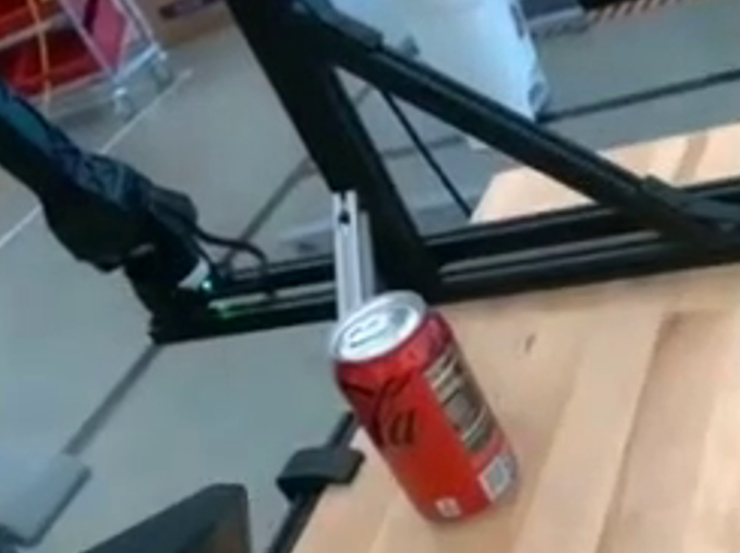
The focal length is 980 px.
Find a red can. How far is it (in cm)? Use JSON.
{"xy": [406, 379], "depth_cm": 48.2}
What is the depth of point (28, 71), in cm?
473.8
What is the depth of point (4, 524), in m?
0.910
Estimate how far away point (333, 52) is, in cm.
61.7
